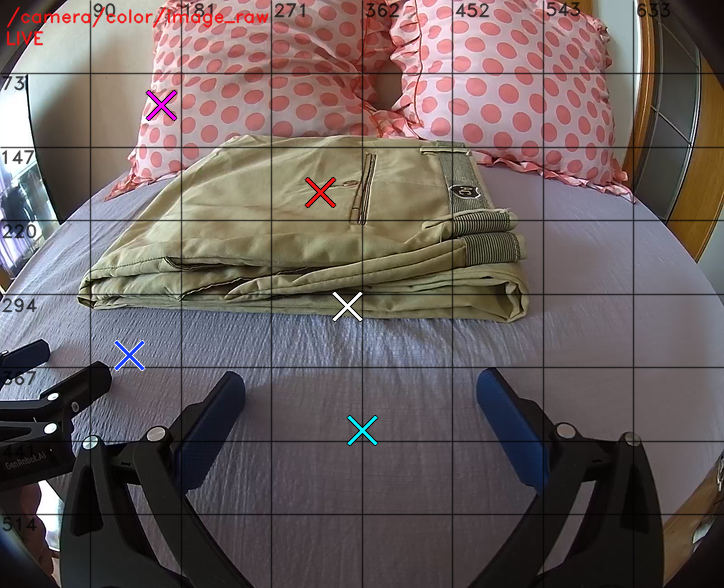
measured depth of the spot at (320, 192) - 20.7 centimetres
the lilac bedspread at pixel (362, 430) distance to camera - 10.5 centimetres
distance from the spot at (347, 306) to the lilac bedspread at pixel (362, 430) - 6.2 centimetres
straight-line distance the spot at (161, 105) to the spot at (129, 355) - 42.6 centimetres
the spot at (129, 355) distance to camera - 12.2 centimetres
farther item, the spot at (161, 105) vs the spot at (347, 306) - the spot at (161, 105)
